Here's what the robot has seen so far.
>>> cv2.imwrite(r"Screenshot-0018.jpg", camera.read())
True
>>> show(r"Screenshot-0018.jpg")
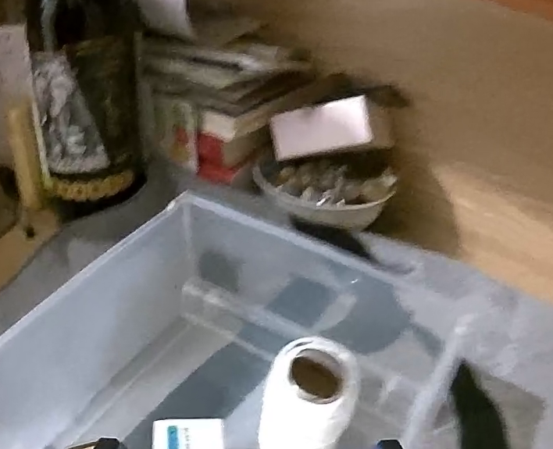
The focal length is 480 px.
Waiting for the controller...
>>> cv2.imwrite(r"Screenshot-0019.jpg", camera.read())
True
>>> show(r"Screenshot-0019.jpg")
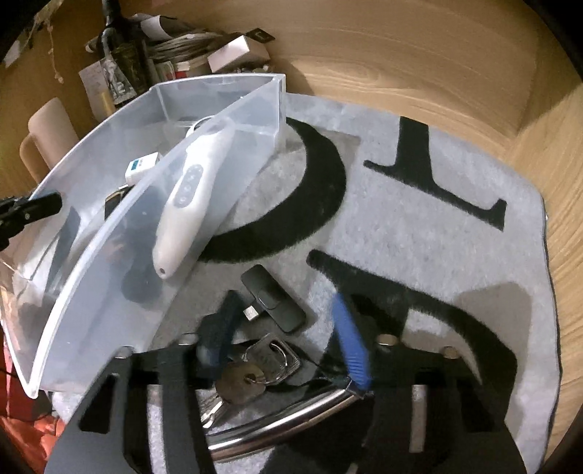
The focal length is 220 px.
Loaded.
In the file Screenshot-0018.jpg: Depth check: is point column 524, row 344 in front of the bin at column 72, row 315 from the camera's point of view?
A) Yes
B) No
B
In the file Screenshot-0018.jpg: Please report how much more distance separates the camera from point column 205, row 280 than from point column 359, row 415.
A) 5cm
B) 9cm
A
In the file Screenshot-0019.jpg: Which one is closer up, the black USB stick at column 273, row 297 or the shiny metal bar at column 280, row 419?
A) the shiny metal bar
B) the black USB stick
A
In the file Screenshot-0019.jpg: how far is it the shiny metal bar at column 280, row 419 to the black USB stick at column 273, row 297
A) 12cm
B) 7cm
B
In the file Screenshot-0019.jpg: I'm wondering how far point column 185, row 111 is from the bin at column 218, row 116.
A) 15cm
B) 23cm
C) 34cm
A
